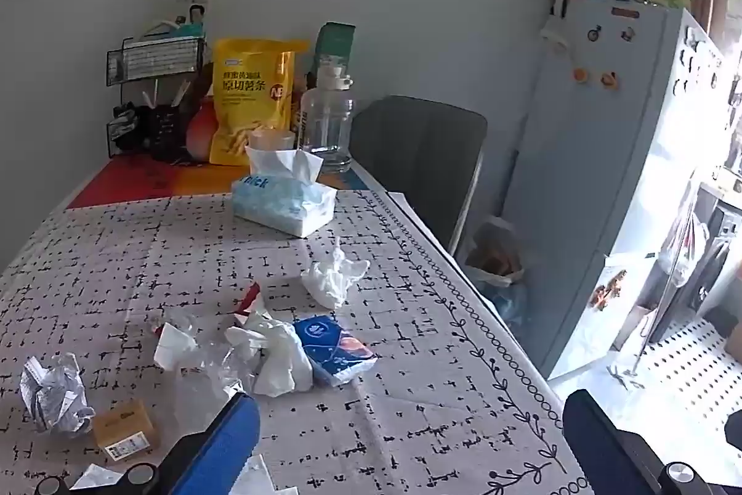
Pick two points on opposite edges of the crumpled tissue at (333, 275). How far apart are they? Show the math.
Real span ≈ 4.9 cm
Opposite edges: (314, 261), (350, 287)
Apparent span = √((350 - 314)² + (287 - 261)²) = 44 px
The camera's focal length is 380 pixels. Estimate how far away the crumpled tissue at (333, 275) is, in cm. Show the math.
Depth = focal length × real span / apparent span = 380 × 4.9 / 44 = 42.3 cm
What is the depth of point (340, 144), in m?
0.743
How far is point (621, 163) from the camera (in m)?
0.984
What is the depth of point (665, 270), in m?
1.461
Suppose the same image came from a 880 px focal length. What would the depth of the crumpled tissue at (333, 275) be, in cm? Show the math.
Depth = focal length × real span / apparent span = 880 × 4.9 / 44 = 98.0 cm
